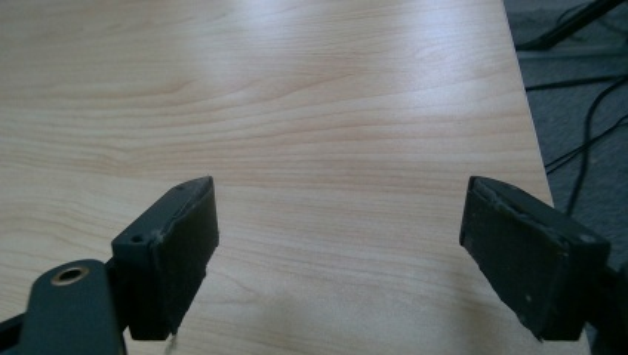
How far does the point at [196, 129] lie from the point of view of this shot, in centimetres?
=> 18.8
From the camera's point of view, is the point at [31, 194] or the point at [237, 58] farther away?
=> point at [237, 58]
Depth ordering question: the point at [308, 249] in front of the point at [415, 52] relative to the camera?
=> Yes
